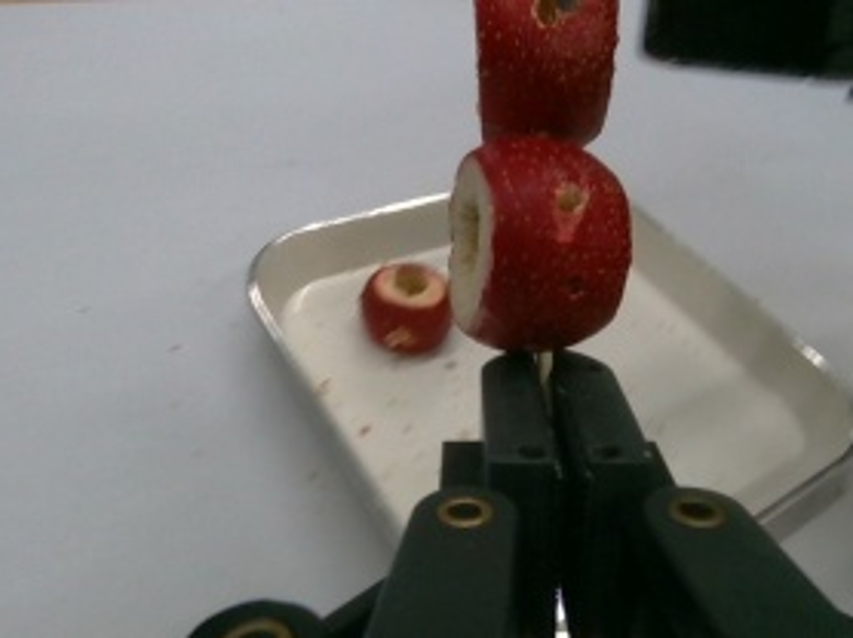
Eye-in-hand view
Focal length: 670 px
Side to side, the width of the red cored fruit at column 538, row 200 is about 2.5 centimeters.
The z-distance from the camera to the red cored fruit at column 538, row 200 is 8.3 centimeters.
